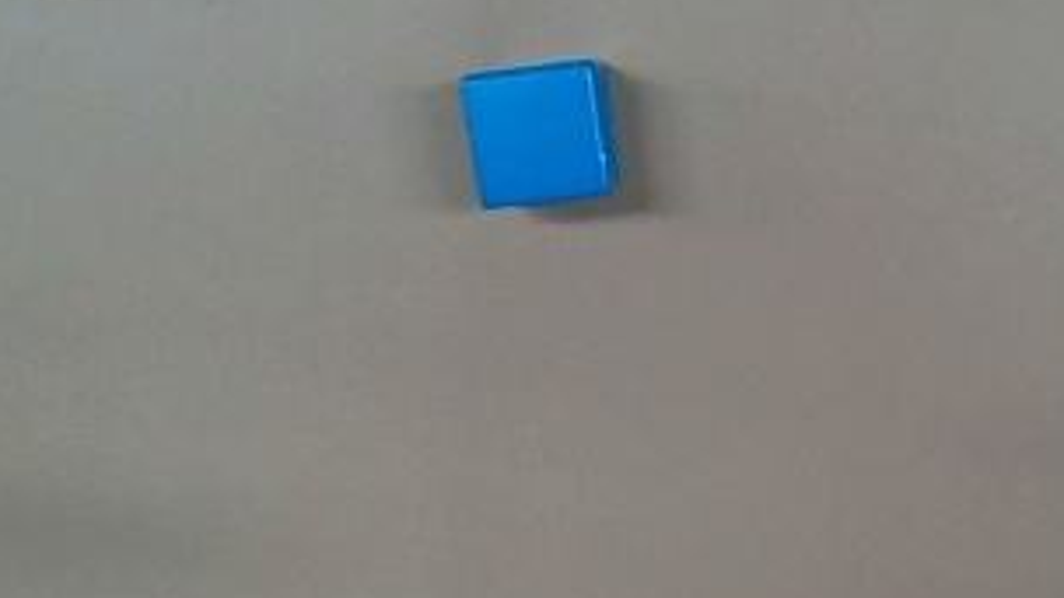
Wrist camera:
**Tell me how wide the blue block at <544, 127> is.**
~5.4 centimeters

**Camera distance of the blue block at <544, 127>?**
~50.4 centimeters

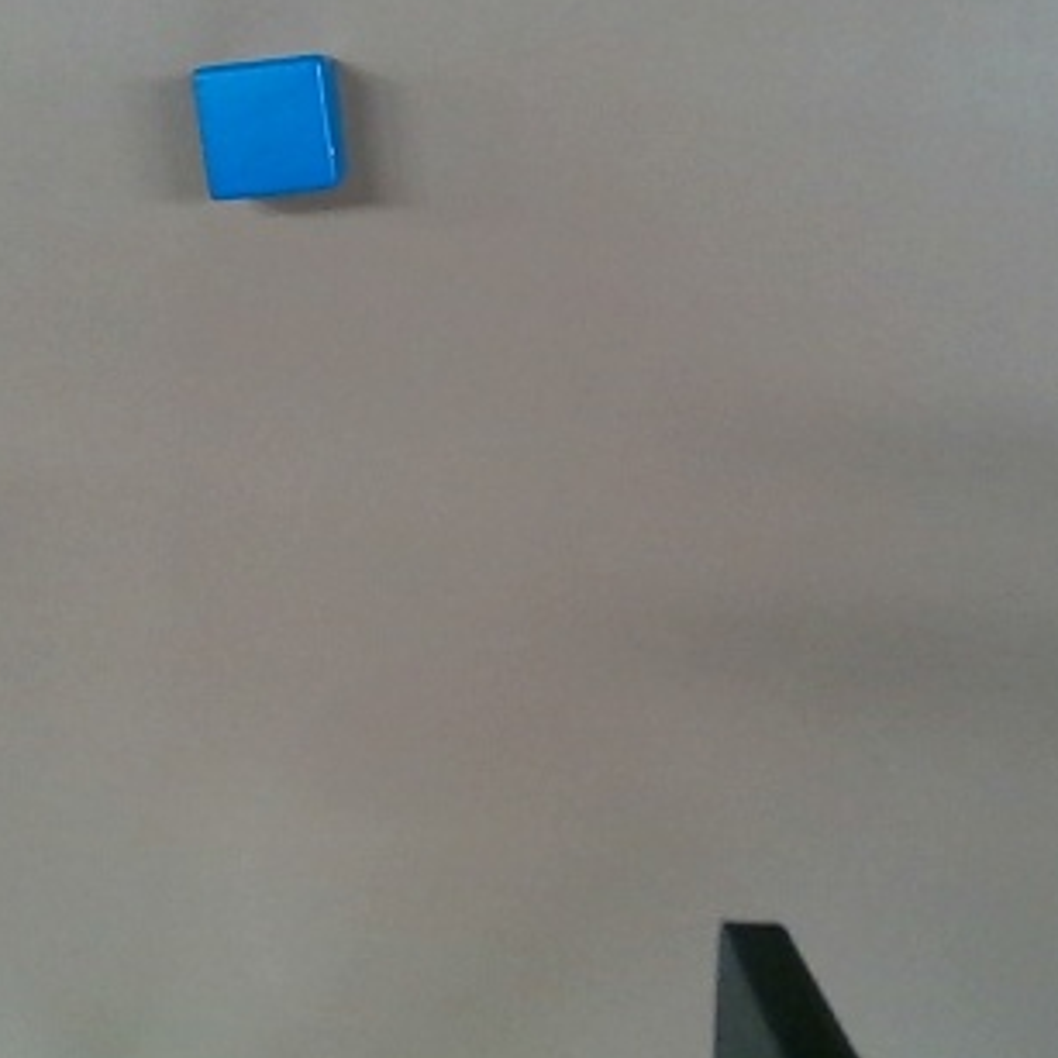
**Camera distance of the blue block at <270, 118>?**
~50.5 centimeters

